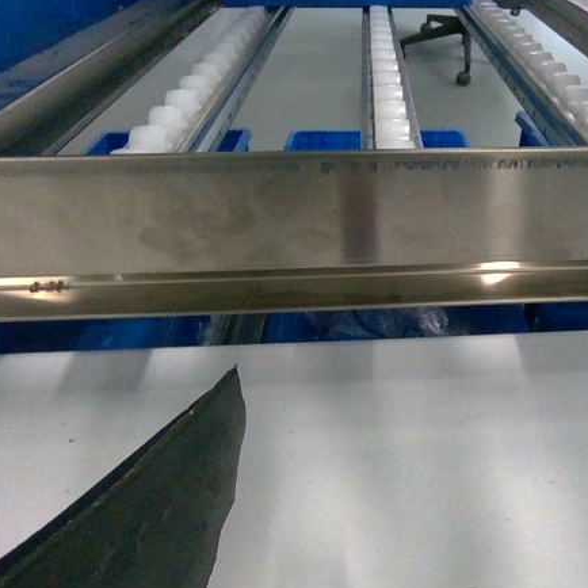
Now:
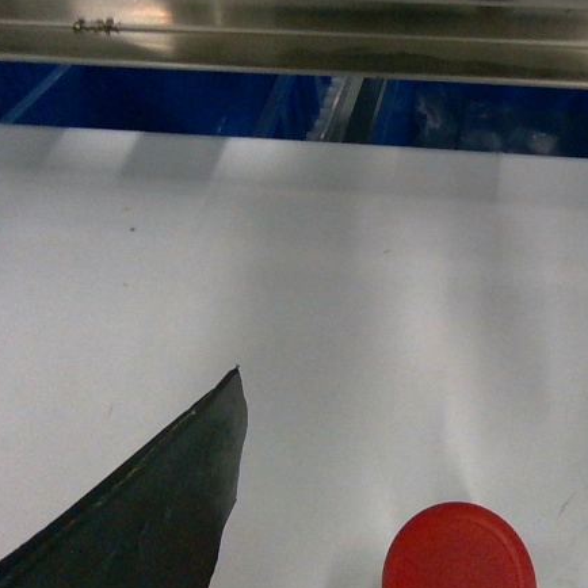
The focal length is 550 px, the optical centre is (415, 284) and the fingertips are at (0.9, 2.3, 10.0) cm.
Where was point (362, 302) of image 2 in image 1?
[274, 476]
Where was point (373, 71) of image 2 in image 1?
[267, 307]
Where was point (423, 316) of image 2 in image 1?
[321, 481]
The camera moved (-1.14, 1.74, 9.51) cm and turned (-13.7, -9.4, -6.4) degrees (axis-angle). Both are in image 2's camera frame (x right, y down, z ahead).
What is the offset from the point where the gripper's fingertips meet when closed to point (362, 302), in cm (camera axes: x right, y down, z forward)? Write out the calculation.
Same point in image 1: (274, 476)
Lens distortion: small, but the parallax is too slight for a reliable depth
Estimated depth: about 25.8 cm
Right of the camera = (x - centre x) * depth / focal length = (362 - 415) * 25.8 / 550 = -2.5 cm
Down from the camera = (y - centre y) * depth / focal length = (302 - 284) * 25.8 / 550 = 0.8 cm
From the fingertips = (right, down, depth) - fingertips = (-2.5, 0.8, 25.8) - (0.9, 2.3, 10.0) = (-3.4, -1.5, 15.8) cm
Between the fingers? no
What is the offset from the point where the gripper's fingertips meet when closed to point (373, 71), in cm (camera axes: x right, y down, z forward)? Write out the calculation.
Same point in image 1: (267, 307)
Lens distortion: small
Without the rotation = (267, 307) rotated by (13.7, 9.4, 6.4) degrees = (364, 164)
Shift in y = 164 - 71 = 93 px
Pixels from centre = 164 - 284 = -120 px
Depth = (focal length * move down - pixels from centre * move ahead) / shift = (550 * 1.74 - (-120) * 9.51) / 93 = (957 - (-1141.2)) / 93 = 2098.2 / 93 = 22.6 cm
Right of the camera: about -1.8 cm
Down from the camera: about -8.9 cm
From the fingertips = (right, down, depth) - fingertips = (-1.8, -8.9, 22.6) - (0.9, 2.3, 10.0) = (-2.7, -11.2, 12.6) cm
Between the fingers? no
